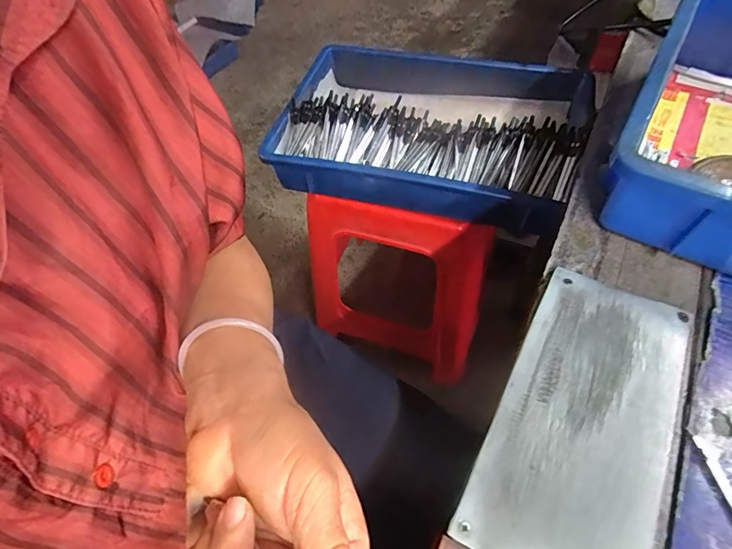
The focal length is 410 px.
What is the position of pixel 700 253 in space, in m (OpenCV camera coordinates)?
(0.241, -0.015, 0.295)

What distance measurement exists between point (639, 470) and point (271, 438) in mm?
205

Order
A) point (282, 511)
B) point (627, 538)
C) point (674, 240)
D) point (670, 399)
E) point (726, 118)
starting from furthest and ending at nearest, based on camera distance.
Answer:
point (726, 118), point (674, 240), point (670, 399), point (627, 538), point (282, 511)

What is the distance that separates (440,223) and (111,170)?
0.419 metres

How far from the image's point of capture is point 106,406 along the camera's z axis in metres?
0.236

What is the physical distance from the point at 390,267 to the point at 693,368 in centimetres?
88.9

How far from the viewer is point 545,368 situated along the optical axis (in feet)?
0.874

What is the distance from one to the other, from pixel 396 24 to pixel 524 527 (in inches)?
69.54

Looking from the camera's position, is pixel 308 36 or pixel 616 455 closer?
pixel 616 455

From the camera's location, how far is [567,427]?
0.805 feet

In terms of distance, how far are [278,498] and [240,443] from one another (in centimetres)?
3.2

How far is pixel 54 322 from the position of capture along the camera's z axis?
20.5cm

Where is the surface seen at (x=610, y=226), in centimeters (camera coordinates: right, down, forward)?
(19.2, -3.8, 32.3)

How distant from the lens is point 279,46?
1646mm

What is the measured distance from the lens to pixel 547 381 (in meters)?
0.261

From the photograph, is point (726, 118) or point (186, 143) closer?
point (186, 143)

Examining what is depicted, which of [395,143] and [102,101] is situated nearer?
[102,101]

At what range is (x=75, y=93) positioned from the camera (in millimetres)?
191

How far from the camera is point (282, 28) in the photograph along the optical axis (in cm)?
169.2

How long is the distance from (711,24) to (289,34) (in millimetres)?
1608

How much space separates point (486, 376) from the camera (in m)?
1.064

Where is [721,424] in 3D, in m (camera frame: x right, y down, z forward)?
(0.216, 0.091, 0.249)

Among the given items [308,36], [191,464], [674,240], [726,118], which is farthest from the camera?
[308,36]
